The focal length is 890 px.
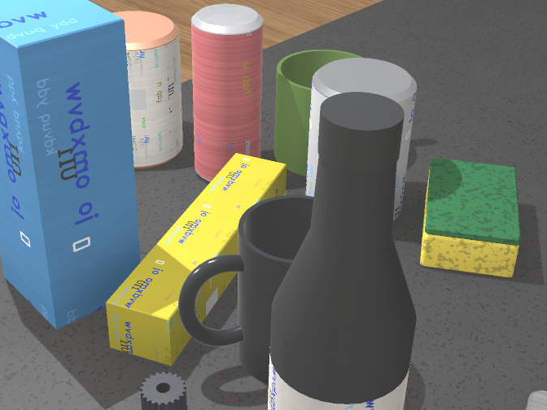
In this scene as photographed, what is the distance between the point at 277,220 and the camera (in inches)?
20.89

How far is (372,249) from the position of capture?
0.33 meters

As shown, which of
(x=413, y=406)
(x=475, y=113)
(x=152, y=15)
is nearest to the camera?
(x=413, y=406)

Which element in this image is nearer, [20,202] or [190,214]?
[20,202]

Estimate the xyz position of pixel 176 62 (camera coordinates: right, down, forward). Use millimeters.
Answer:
(-76, -112, 696)

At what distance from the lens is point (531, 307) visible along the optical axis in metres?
0.59

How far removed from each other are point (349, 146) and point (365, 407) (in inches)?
4.47

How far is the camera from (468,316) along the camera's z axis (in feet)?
1.90

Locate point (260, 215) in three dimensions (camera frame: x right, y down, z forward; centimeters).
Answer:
(-0.7, 0.6, 52.1)

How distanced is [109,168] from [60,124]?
1.91 inches

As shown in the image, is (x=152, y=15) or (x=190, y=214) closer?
(x=190, y=214)

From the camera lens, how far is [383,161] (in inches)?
12.32

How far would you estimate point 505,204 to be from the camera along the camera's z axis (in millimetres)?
631

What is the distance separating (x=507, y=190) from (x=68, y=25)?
0.34m

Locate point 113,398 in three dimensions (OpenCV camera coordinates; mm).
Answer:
(-92, 111, 511)

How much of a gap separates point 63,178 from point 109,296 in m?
0.10

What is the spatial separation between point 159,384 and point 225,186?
186 mm

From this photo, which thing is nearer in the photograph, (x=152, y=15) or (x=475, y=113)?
(x=152, y=15)

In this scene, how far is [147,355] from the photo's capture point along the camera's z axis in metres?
0.54

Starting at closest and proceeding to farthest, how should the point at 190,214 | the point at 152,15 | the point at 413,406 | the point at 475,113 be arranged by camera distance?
the point at 413,406 < the point at 190,214 < the point at 152,15 < the point at 475,113

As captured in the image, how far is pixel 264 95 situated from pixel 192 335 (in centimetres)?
38.1

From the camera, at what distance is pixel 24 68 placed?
0.46 metres

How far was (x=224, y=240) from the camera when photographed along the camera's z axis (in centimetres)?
58.0
